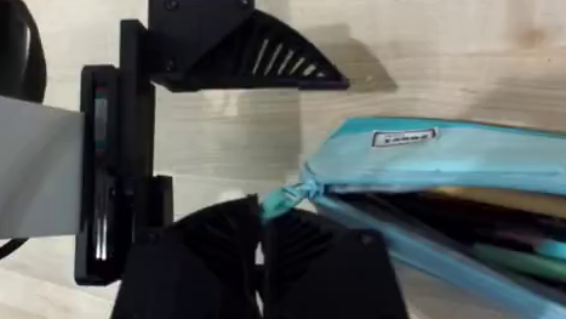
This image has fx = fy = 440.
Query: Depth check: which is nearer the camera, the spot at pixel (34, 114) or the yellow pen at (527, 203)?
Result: spot at pixel (34, 114)
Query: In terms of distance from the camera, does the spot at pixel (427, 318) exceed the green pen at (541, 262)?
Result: Yes
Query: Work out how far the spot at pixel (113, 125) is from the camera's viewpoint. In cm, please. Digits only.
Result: 19.6
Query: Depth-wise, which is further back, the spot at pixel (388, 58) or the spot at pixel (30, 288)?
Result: spot at pixel (30, 288)
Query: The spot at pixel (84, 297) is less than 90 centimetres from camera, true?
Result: Yes
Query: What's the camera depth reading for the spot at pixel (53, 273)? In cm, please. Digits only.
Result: 46.7
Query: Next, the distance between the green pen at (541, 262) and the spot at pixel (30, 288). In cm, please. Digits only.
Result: 49.8
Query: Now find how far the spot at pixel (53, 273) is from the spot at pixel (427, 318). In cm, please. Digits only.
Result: 38.5
